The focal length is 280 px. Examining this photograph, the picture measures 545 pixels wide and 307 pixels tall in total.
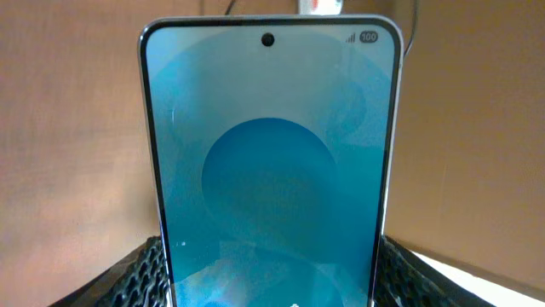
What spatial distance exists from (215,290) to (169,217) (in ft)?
0.100

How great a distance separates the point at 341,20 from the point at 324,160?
38mm

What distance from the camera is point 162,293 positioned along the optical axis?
0.282 ft

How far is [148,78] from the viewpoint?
0.252 feet

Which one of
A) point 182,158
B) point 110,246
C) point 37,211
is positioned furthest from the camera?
point 110,246

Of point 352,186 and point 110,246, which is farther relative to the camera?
point 110,246

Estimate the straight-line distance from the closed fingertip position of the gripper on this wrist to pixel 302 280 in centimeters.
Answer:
1.4

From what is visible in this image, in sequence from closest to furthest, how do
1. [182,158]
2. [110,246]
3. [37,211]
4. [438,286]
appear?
[438,286], [182,158], [37,211], [110,246]

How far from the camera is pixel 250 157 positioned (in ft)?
0.270

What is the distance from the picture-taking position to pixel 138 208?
1.038ft

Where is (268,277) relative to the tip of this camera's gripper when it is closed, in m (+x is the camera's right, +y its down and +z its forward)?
(-0.001, 0.008, -0.003)

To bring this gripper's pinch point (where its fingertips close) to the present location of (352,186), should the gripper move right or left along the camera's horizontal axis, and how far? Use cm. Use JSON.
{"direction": "right", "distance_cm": 2.5}

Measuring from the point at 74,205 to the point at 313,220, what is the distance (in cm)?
27.7

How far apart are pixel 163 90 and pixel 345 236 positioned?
70 millimetres

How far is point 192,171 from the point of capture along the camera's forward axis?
8.3 centimetres

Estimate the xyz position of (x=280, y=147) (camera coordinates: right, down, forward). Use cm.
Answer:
(0.2, -0.2, 8.1)

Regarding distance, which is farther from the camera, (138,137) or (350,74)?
(138,137)

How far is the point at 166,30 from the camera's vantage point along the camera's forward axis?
7.4cm

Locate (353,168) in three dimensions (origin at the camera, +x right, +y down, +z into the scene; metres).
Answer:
(0.024, 0.004, 0.082)

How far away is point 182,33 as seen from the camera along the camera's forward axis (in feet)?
0.244

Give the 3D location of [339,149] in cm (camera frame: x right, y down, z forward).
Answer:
(1.9, -0.1, 8.1)

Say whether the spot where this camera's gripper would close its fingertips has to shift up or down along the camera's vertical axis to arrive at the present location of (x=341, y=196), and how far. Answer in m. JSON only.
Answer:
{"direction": "up", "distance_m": 0.021}

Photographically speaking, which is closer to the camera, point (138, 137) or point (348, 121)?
point (348, 121)

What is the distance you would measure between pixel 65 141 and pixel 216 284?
24.7 cm

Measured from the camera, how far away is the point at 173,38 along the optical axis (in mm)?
75

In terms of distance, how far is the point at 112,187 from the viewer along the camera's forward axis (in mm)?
293

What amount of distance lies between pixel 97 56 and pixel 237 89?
0.261 metres
